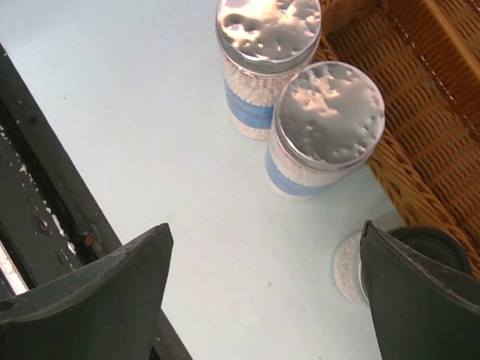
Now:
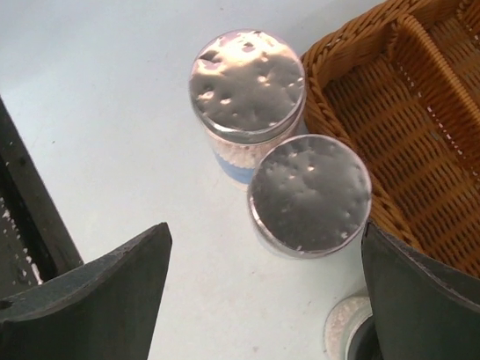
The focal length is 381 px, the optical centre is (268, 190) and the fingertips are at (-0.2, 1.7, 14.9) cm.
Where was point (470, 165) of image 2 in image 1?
[461, 108]
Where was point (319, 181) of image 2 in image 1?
[339, 102]
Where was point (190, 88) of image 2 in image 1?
[217, 22]
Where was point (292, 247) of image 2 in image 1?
[317, 160]
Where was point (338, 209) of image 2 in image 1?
[356, 126]
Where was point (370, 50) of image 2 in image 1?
[367, 3]
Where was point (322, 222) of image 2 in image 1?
[342, 137]
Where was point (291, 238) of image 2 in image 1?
[315, 152]
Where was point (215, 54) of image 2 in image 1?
out of view
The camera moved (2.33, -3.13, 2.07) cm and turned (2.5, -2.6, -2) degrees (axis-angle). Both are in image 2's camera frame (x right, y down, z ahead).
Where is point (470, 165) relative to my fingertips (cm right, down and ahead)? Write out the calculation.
Match in image 1: (461, 108)
Lens distortion: small
Without the rotation = (461, 108) rotated by (-2.5, 2.6, 2) degrees = (484, 131)
Disparity in y = 131 - 165 = -34 px
Pixels from centre = 131 - 190 = -59 px
Depth = (focal length · move down - pixels from centre · move ahead) / disparity = (381 · (-3.13) - (-59) · 2.07) / (-34) = (-1192.53 - (-122.13)) / (-34) = -1070.4 / (-34) = 31.5 cm
Right of the camera ≈ 16.9 cm
Down from the camera ≈ -2.1 cm
Offset = (right, down, depth) - fingertips = (16.9, -2.1, 31.5) - (-0.2, 1.7, 14.9) = (17.1, -3.8, 16.6) cm
Would closing now pinch that exact spot? no
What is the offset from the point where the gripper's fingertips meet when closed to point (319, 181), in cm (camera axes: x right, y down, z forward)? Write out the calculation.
Match in image 1: (339, 102)
Lens distortion: small
Without the rotation = (339, 102) rotated by (-2.5, 2.6, 2) degrees = (359, 121)
Disparity in y = 121 - 181 = -60 px
Pixels from centre = 121 - 190 = -69 px
Depth = (focal length · move down - pixels from centre · move ahead) / disparity = (381 · (-3.13) - (-69) · 2.07) / (-60) = (-1192.53 - (-142.83)) / (-60) = -1049.7 / (-60) = 17.5 cm
Right of the camera = (x - centre x) · depth / focal length = (319 - 268) · 17.5 / 381 = 2.3 cm
Down from the camera = (y - centre y) · depth / focal length = (181 - 190) · 17.5 / 381 = -0.4 cm
Offset = (right, down, depth) - fingertips = (2.3, -0.4, 17.5) - (-0.2, 1.7, 14.9) = (2.5, -2.1, 2.6) cm
Would closing now pinch that exact spot? no
